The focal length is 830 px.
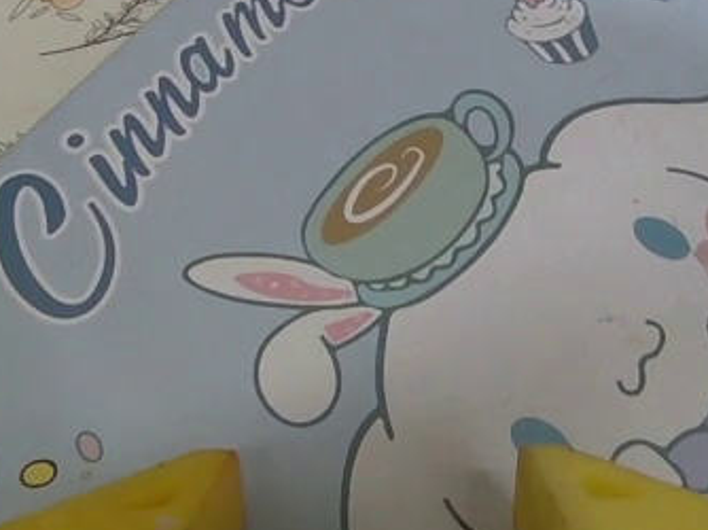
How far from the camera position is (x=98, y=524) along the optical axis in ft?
0.252

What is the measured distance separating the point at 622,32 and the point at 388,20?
37mm

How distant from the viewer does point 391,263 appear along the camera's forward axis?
111 mm

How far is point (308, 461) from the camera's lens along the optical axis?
10.1 cm

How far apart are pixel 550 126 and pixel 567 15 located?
0.070ft

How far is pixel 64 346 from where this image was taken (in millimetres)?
101

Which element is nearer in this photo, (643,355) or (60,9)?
(643,355)

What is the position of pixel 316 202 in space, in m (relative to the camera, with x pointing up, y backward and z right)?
(0.009, -0.113, -0.005)

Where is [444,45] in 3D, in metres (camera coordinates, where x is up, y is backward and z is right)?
(0.034, -0.124, 0.014)

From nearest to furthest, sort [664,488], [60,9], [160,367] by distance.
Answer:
1. [664,488]
2. [160,367]
3. [60,9]

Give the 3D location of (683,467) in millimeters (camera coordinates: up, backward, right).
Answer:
(-25, -103, 40)

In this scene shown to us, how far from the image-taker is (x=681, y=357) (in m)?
0.107

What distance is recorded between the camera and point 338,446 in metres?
0.102

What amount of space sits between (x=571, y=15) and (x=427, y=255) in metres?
0.048

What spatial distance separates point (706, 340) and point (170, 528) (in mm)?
72

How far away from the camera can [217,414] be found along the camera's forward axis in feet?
0.333

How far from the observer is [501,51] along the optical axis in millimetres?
125

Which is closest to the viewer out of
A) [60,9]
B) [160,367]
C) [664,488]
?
[664,488]

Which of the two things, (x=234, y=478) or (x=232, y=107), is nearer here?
(x=234, y=478)

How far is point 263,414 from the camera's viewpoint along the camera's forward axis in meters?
0.102

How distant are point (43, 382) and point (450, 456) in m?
0.049

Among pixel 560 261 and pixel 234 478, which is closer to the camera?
pixel 234 478

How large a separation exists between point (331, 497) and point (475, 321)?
28 mm
